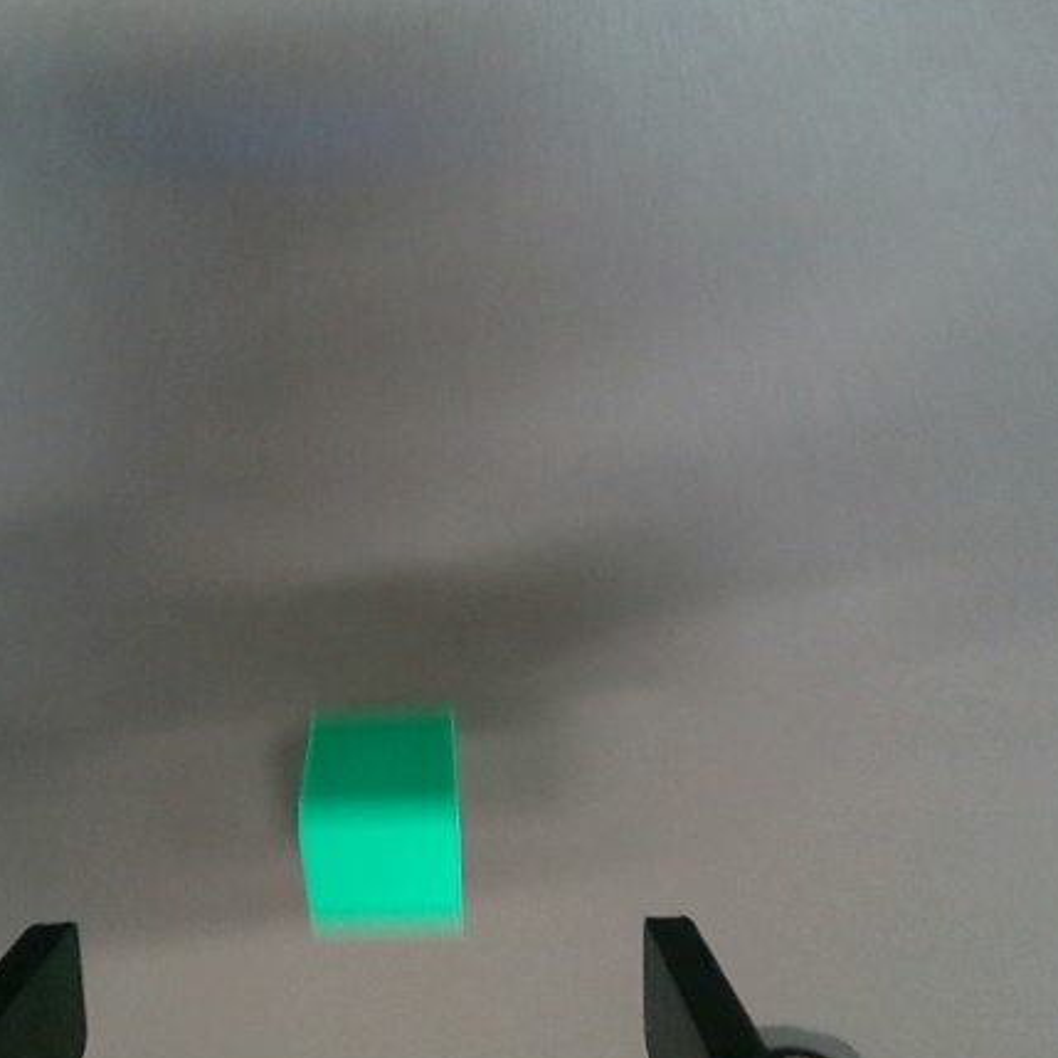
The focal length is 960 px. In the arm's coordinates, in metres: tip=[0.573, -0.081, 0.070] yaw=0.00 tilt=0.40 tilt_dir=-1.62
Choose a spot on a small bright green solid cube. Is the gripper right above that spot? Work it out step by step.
Small bright green solid cube: at (381, 785)
Where the gripper would land: (384, 670)
Error right in the picture ≈ 0.000 m
Error up in the picture ≈ -0.013 m
Picture right, in the arm's axes = (cos(yaw), sin(yaw)) = (cos(0.00), sin(0.00)) = (1.000, 0.000)
Picture up, in the arm's axes = (-sin(yaw), cos(yaw)) = (0.000, 1.000)
Move = error right × picture right + error up × picture up = 0.000 × (1.000, 0.000) + (-0.013) × (0.000, 1.000) = (0.000, -0.013) m
Target = tip + move = (0.573, -0.081) + (0.000, -0.013) = (0.573, -0.094) m
Distance to move = √(0.000² + (-0.013)²) = 0.013 m
Lined up (within 0.02 m)? 0.013 < 0.02, so yes
